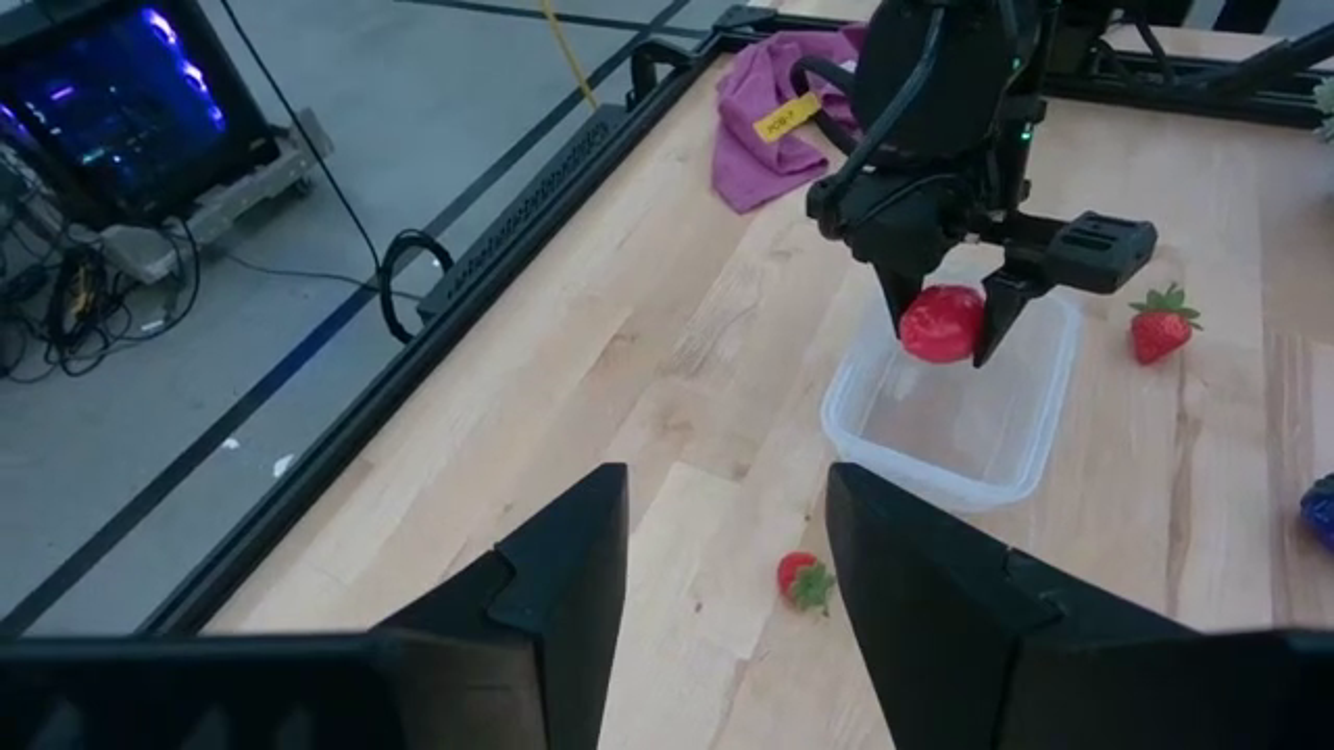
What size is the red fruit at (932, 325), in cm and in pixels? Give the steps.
Real span ≈ 4.3 cm
Opposite edges: (901, 325), (980, 325)
Span in the image = 980 - 901 = 79 px
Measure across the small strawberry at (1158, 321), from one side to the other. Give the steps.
Real span ≈ 3.5 cm
Opposite edges: (1147, 303), (1175, 349)
Span in the image = √((1175 - 1147)² + (349 - 303)²) = 54 px
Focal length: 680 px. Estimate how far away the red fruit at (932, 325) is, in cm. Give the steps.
Depth = focal length × real span / span in the image = 680 × 4.3 / 79 = 37.0 cm
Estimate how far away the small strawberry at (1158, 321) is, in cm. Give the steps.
Depth = focal length × real span / span in the image = 680 × 3.5 / 54 = 44.1 cm
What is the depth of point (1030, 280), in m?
0.335
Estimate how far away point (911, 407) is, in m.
0.447
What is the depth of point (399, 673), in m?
0.035
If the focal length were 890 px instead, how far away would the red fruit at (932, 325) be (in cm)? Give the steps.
Depth = focal length × real span / span in the image = 890 × 4.3 / 79 = 48.4 cm
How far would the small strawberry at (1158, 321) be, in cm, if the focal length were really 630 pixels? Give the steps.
Depth = focal length × real span / span in the image = 630 × 3.5 / 54 = 40.8 cm
